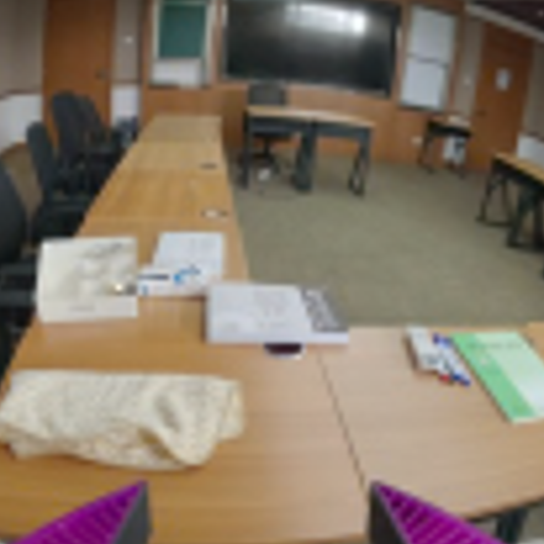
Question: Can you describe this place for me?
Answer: It looks like a meeting room or classroom, with wooden tables, dark chairs and a large dark screen on the far wall. Several items lie on the nearest tables, including a crumpled cream cloth, some boxes or books and a green and white booklet or sheet. The floor looks carpeted, and there are wooden doors at the back.

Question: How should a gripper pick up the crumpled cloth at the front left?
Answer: Pinch a raised fold from above and lift it slowly, since the fabric is likely to sag and change shape.

Question: Where along the depth axis is the spot at x=382, y=23, counting from the camera?
Answer: 17.6 feet.

Question: distance from camera to the crumpled cream towel at pixel x=118, y=409?
Answer: 2.1 feet.

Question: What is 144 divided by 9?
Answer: It's 16.

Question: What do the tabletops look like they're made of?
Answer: They look like wood or a wood-effect laminate.

Question: what is distance of the green sheet at pixel x=514, y=377 to the camera
Answer: 2.8 feet.

Question: From where the camera stands, is the long wooden table at pixel x=203, y=467 or the spot at x=60, y=92 closer?
Answer: The long wooden table at pixel x=203, y=467.

